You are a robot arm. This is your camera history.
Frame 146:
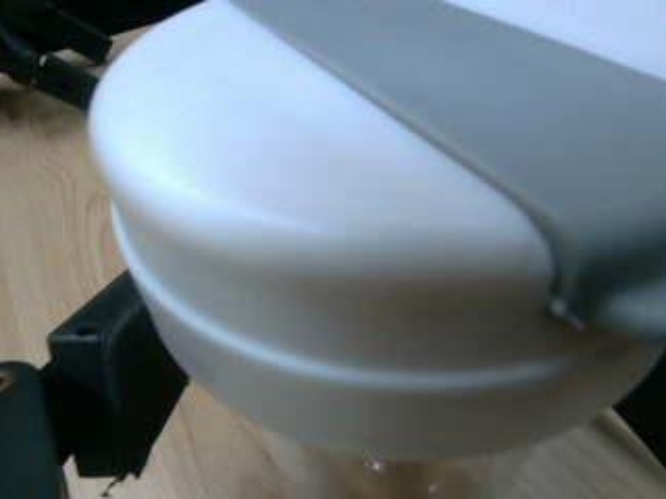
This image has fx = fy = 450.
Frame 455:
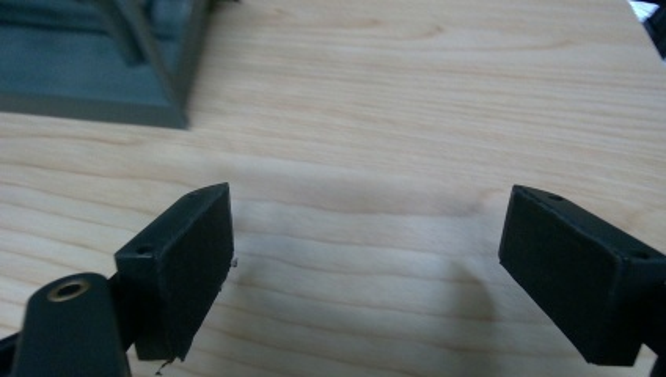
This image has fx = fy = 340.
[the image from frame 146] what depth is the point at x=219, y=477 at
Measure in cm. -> about 13.2 centimetres
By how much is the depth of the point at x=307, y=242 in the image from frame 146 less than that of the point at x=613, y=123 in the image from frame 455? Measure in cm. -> 10.1 centimetres
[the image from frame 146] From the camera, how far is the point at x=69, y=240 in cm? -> about 21.6 centimetres
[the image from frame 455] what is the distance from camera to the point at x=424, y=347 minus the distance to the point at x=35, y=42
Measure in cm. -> about -3.5 centimetres
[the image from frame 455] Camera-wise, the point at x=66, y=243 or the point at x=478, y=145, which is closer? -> the point at x=66, y=243
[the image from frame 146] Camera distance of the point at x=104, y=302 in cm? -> about 7.1 centimetres
